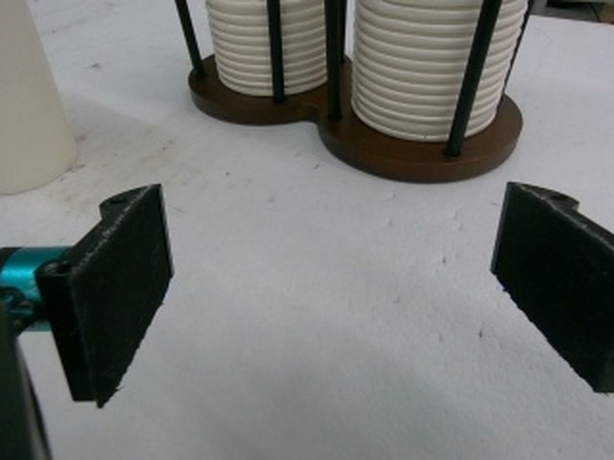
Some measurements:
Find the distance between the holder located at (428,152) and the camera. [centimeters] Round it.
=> 19 centimeters
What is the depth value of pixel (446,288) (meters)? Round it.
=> 0.15 meters
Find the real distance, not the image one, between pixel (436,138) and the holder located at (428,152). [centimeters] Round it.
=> 1 centimeter
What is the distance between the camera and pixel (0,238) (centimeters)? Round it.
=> 18 centimeters
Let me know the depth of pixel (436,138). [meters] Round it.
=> 0.20 meters
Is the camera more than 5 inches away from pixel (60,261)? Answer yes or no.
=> no
